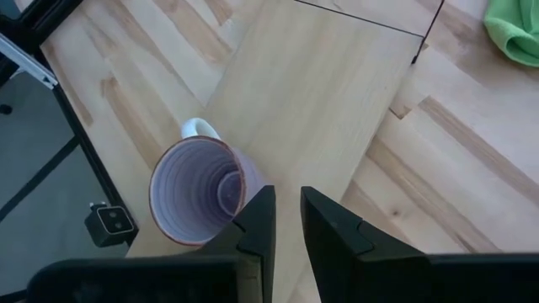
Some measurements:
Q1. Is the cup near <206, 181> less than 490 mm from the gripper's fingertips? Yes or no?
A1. Yes

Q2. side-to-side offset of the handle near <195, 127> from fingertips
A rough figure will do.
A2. Left: 80 mm

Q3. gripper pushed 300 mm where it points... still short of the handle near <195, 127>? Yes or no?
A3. No

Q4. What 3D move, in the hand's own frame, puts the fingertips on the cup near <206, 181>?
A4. Left: 77 mm; down: 76 mm; forward: 164 mm

